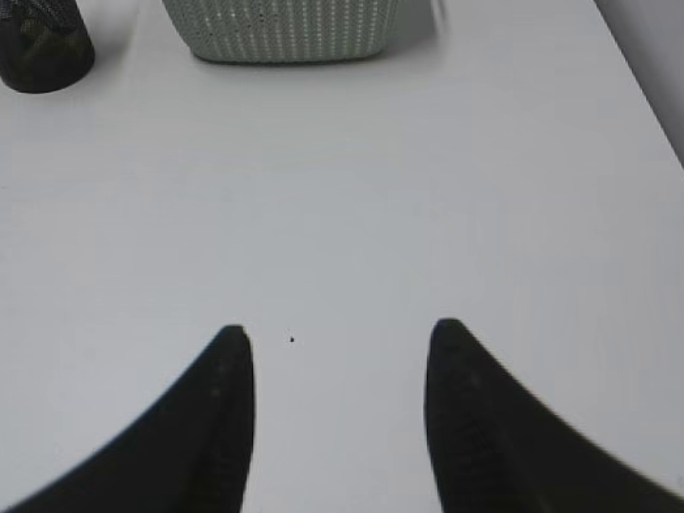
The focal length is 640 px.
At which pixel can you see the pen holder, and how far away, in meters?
(26, 24), 0.469 meters

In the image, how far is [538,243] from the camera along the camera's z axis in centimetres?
41.1

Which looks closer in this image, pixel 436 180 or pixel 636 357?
pixel 636 357

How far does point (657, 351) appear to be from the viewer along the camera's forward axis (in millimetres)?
365

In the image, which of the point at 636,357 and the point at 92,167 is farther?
the point at 92,167

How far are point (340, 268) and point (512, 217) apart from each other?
121mm

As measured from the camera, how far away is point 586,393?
352 mm

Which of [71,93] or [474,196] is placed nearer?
[474,196]

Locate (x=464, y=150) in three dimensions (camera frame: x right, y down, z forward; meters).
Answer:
(0.088, -0.077, 0.461)

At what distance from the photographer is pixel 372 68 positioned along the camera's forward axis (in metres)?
0.518

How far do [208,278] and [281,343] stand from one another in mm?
67

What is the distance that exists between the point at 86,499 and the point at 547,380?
32.4 cm

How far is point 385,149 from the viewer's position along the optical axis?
46.4 cm

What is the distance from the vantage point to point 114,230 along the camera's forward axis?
426 millimetres

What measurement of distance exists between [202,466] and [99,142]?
0.440 m

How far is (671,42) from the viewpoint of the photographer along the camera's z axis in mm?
494

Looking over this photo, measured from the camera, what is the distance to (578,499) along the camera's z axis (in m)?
0.068

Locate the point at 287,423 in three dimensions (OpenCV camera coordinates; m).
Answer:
(-0.029, 0.089, 0.346)
